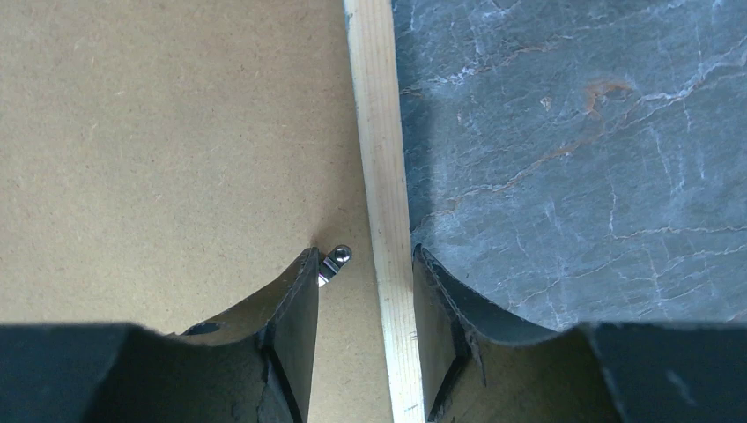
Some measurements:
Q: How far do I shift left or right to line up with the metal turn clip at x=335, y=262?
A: Left: 1.3cm.
